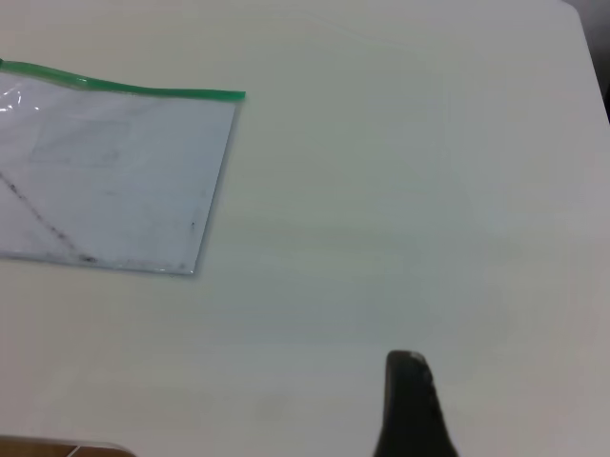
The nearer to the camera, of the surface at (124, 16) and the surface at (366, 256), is the surface at (366, 256).
